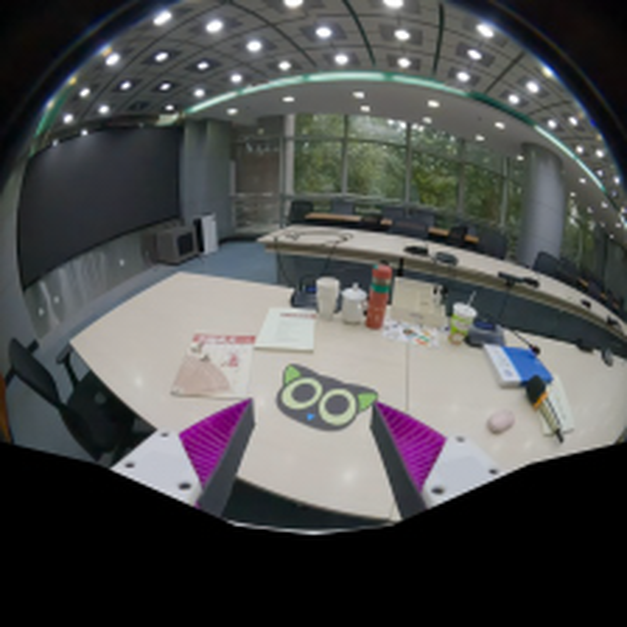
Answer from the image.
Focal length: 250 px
Find a small pale mouse. Give the pixel, then the depth in metres. (Use "missing" if it's out of view.)
(x=502, y=421), 0.42 m
